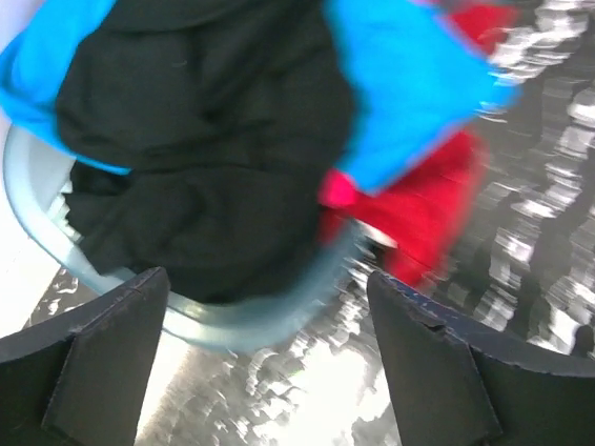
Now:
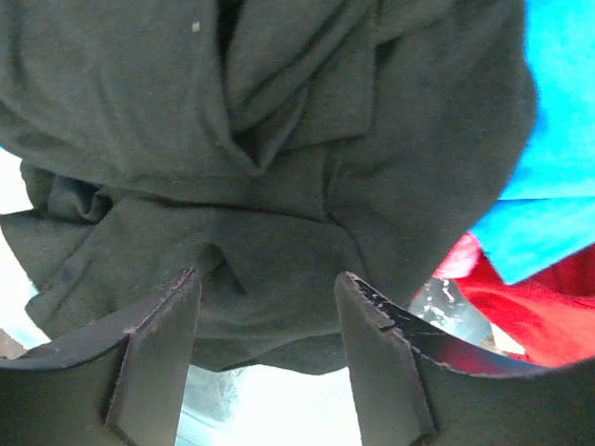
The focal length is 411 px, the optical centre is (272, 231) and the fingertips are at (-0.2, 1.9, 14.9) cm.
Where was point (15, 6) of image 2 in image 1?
[87, 68]
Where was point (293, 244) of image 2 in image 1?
[242, 186]
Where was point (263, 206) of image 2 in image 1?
[221, 162]
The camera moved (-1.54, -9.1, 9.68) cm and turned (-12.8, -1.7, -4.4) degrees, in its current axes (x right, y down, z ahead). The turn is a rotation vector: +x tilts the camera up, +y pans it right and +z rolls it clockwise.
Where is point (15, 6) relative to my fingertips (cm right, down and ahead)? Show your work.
In image 1: (87, 68)
Lens distortion: small
Corrected for the turn = (87, 68) rotated by (12.8, 1.7, 4.4) degrees = (97, -63)
Disparity in x = 97 - 15 = 82 px
Pixels from centre = 97 - 272 = -175 px
Depth = (focal length × move right - pixels from centre × move ahead) / disparity = (411 × (-1.54) - (-175) × 9.68) / 82 = (-632.94 - (-1694)) / 82 = 1061.06 / 82 = 12.9 cm
Right of the camera = (x - centre x) × depth / focal length = (15 - 272) × 12.9 / 411 = -8.1 cm
Down from the camera = (y - centre y) × depth / focal length = (6 - 231) × 12.9 / 411 = -7.1 cm
Offset = (right, down, depth) - fingertips = (-8.1, -7.1, 12.9) - (-0.2, 1.9, 14.9) = (-7.9, -9.0, -2.0) cm
Between the fingers? no
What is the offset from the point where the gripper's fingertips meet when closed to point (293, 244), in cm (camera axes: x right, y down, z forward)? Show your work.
In image 1: (242, 186)
Lens distortion: small
Corrected for the turn = (242, 186) rotated by (12.8, 1.7, 4.4) degrees = (260, 87)
Disparity in y = 87 - 244 = -157 px
Pixels from centre = 87 - 231 = -144 px
Depth = (focal length × move down - pixels from centre × move ahead) / disparity = (411 × (-9.1) - (-144) × 9.68) / (-157) = (-3740.1 - (-1393.92)) / (-157) = -2346.18 / (-157) = 14.9 cm
Right of the camera = (x - centre x) × depth / focal length = (293 - 272) × 14.9 / 411 = 0.8 cm
Down from the camera = (y - centre y) × depth / focal length = (244 - 231) × 14.9 / 411 = 0.5 cm
Offset = (right, down, depth) - fingertips = (0.8, 0.5, 14.9) - (-0.2, 1.9, 14.9) = (1.0, -1.4, 0.0) cm
Between the fingers? maybe
